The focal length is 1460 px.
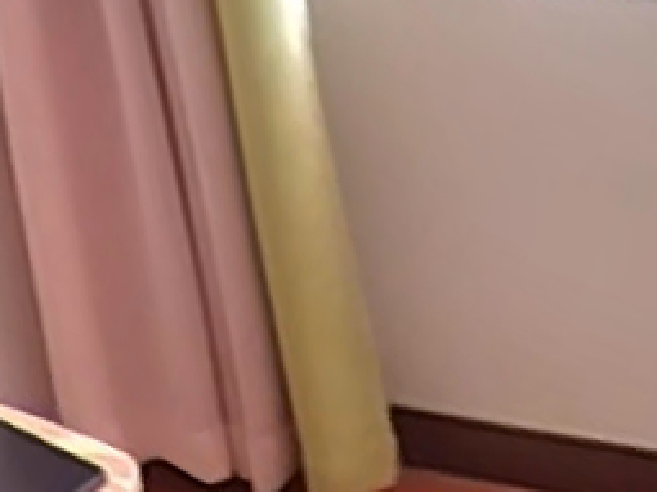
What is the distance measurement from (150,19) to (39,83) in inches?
7.21

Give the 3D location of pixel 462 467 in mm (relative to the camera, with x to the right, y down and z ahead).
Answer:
(200, 332, 2182)

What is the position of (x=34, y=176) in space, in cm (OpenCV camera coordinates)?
(-36.6, -8.6, 182.9)

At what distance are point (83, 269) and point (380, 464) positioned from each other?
505 millimetres

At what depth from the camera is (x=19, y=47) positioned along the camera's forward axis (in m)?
1.730

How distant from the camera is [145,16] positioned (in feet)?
5.466

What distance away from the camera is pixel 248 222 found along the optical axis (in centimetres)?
182.4

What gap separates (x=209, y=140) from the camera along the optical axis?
1752 mm

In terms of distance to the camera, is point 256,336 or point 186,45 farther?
point 256,336

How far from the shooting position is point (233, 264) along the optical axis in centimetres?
186.4

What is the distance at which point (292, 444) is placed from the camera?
2045 mm

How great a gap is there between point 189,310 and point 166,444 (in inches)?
10.21

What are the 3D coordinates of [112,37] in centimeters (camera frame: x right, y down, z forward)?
(-25.0, -24.1, 170.4)

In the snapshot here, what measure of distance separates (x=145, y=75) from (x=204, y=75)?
0.078 meters

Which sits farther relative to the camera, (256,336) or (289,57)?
(256,336)

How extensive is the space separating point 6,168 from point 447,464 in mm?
826

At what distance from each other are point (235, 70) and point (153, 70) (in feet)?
0.364

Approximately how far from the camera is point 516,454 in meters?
2.149

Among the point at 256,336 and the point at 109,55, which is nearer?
the point at 109,55

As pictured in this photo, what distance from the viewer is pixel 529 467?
2.165 m

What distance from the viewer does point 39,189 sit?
6.019 feet
